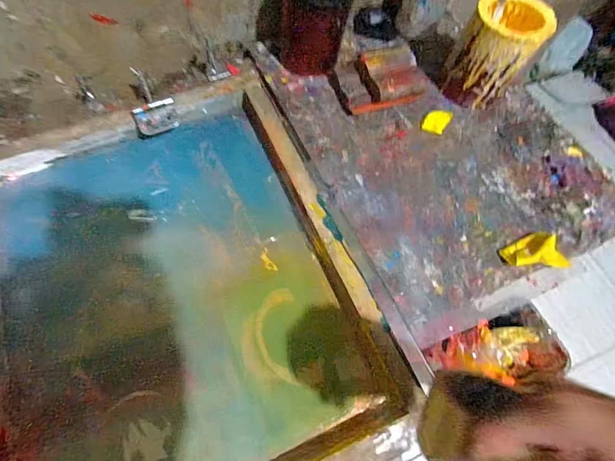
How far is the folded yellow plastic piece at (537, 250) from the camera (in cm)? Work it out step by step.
Opposite edges: (497, 254), (567, 257)
Physical size ≈ 9.7 cm
Size in the image = √((567 − 497)² + (257 − 254)²) = 70 px
Focal length ≈ 360 px
Distance = focal length × physical size / size in the image = 360 × 9.7 / 70 = 49.9 cm
